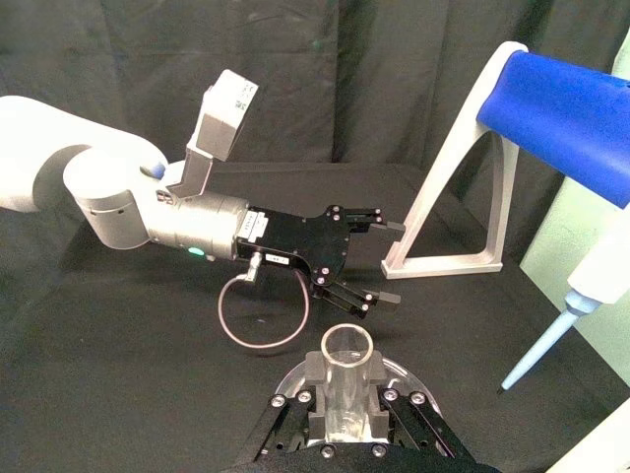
Operator: the depth at the surface at x=31, y=86?
Robot: 67.1 centimetres
Operator: I'd like to know which is nearer the camera: the surface at x=228, y=139 or the surface at x=24, y=363.
Robot: The surface at x=228, y=139
Operator: Depth estimate for the surface at x=449, y=372, please.
Robot: 39.2 centimetres
Operator: i need the depth for the surface at x=173, y=395
Robot: 34.2 centimetres
Operator: Next: the surface at x=138, y=301 or the surface at x=369, y=202, which is closer to the camera?
Robot: The surface at x=138, y=301
